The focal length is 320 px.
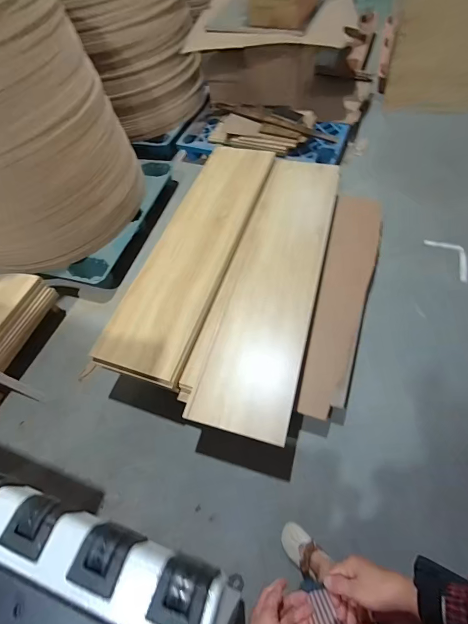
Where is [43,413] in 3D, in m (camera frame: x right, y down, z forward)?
(-0.831, 0.441, 1.432)

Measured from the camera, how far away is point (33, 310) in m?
1.475

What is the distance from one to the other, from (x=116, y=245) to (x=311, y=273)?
104.6 centimetres

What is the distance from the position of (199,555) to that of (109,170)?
1.722 metres

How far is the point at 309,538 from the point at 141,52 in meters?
2.514

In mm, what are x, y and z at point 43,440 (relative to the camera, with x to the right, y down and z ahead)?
(-807, 542, 1394)

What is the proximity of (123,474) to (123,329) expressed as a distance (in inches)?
22.37

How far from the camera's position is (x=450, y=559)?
1044mm

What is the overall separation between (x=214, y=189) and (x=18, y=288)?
1032mm

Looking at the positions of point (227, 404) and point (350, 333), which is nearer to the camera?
point (227, 404)

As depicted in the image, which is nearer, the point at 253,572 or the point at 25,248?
the point at 253,572

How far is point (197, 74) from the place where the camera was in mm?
2042

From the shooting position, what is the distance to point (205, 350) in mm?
1238

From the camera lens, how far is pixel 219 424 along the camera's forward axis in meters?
1.081

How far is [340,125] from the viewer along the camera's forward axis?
1869 mm

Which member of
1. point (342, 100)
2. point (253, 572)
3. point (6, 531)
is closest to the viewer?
point (6, 531)

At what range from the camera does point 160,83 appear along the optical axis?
194.0 cm

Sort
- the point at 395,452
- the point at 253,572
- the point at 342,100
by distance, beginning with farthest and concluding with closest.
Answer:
1. the point at 342,100
2. the point at 395,452
3. the point at 253,572

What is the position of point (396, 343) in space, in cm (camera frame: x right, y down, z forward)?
(71.5, 13.6, 137.3)

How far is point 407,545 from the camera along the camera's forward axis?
105.1cm

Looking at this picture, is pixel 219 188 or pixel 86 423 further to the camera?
pixel 219 188

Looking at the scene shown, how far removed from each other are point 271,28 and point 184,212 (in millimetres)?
1120

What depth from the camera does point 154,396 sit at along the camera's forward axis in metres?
1.424
